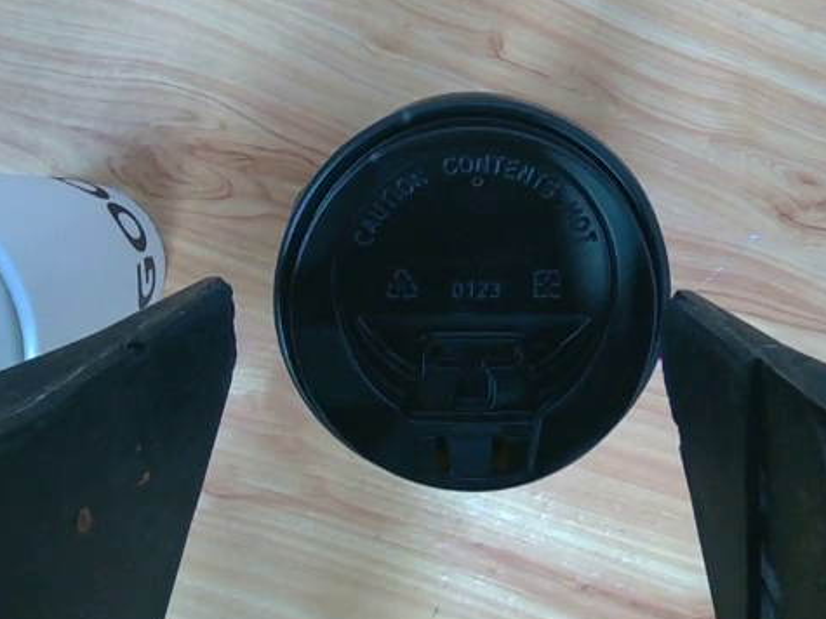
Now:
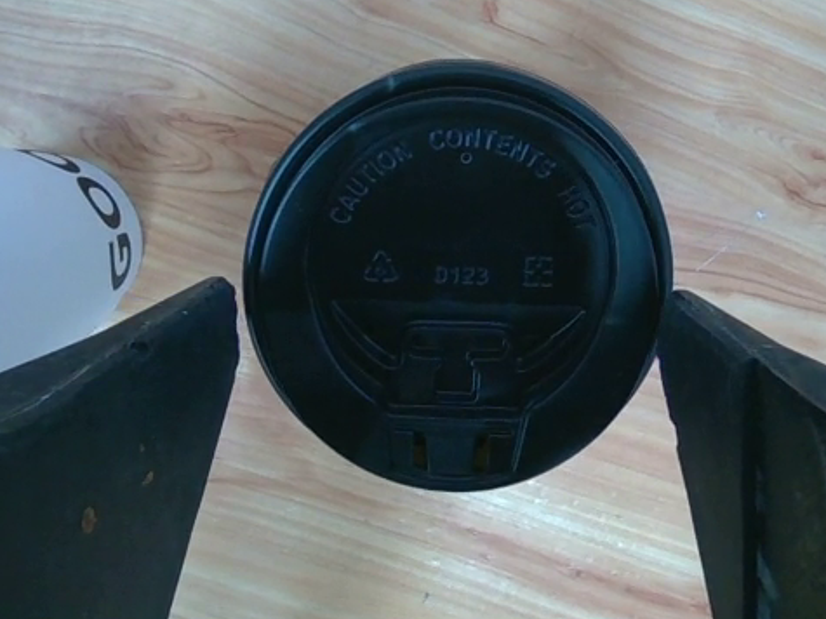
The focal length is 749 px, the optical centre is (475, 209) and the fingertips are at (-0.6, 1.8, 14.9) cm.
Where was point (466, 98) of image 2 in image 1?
[477, 127]
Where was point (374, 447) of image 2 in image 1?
[399, 452]
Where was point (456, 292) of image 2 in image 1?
[472, 305]
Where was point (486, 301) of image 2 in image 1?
[499, 313]
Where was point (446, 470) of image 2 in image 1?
[466, 471]
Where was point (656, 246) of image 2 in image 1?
[654, 260]
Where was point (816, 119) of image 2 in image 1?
[805, 145]
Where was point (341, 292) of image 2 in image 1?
[366, 309]
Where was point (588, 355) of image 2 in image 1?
[595, 360]
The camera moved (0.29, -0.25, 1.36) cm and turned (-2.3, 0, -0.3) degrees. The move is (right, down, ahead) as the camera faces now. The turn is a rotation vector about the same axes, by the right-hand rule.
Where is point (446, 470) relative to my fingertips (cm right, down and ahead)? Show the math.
Same point in image 1: (466, 471)
Lens distortion: small
Corrected for the turn = (466, 471) rotated by (2.3, 0, 0.3) degrees = (465, 438)
Disparity in y = 438 − 470 = -32 px
Pixels from centre = 438 − 209 = 229 px
Depth = (focal length × move down − pixels from centre × move ahead) ÷ disparity = (749 × (-0.25) − 229 × 1.36) ÷ (-32) = (-187.25 − 311.44) ÷ (-32) = -498.69 ÷ (-32) = 15.6 cm
Right of the camera = (x − centre x) × depth ÷ focal length = (446 − 475) × 15.6 ÷ 749 = -0.6 cm
Down from the camera = (y − centre y) × depth ÷ focal length = (470 − 209) × 15.6 ÷ 749 = 5.4 cm
From the fingertips = (right, down, depth) − fingertips = (-0.6, 5.4, 15.6) − (-0.6, 1.8, 14.9) = (0.0, 3.6, 0.7) cm
Between the fingers? no
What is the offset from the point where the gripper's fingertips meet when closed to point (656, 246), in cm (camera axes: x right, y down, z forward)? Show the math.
Same point in image 1: (654, 260)
Lens distortion: small
Corrected for the turn = (654, 260) rotated by (2.3, 0, 0.3) degrees = (653, 231)
Disparity in y = 231 − 246 = -15 px
Pixels from centre = 231 − 209 = 22 px
Depth = (focal length × move down − pixels from centre × move ahead) ÷ disparity = (749 × (-0.25) − 22 × 1.36) ÷ (-15) = (-187.25 − 29.92) ÷ (-15) = -217.17 ÷ (-15) = 14.5 cm
Right of the camera = (x − centre x) × depth ÷ focal length = (656 − 475) × 14.5 ÷ 749 = 3.5 cm
Down from the camera = (y − centre y) × depth ÷ focal length = (246 − 209) × 14.5 ÷ 749 = 0.7 cm
From the fingertips = (right, down, depth) − fingertips = (3.5, 0.7, 14.5) − (-0.6, 1.8, 14.9) = (4.1, -1.1, -0.4) cm
Between the fingers? maybe
